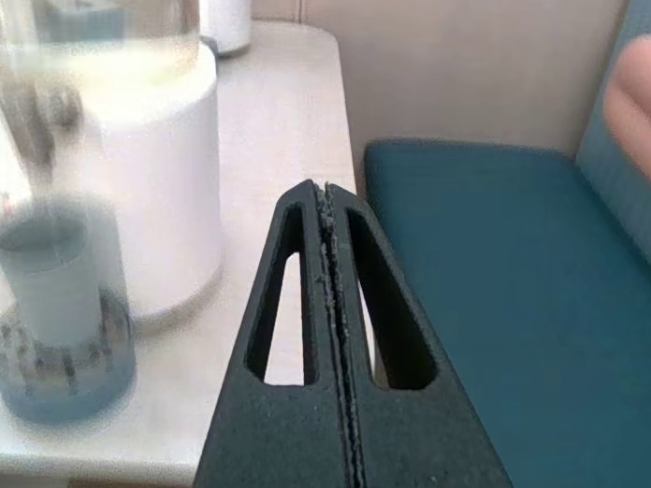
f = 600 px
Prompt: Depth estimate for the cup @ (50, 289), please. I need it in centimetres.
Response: Close to 45.0 cm.

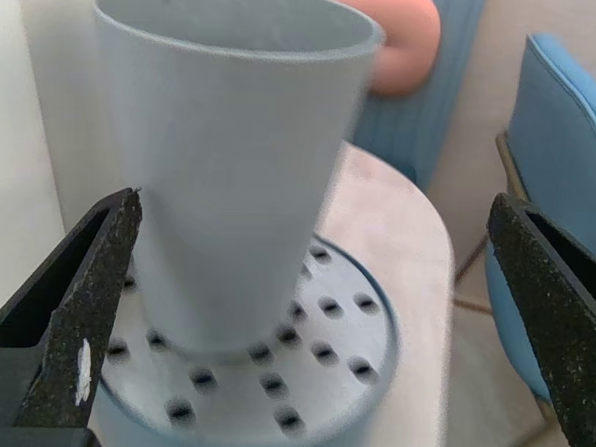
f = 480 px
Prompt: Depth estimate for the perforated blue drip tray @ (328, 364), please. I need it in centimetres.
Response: Close to 19.4 cm.

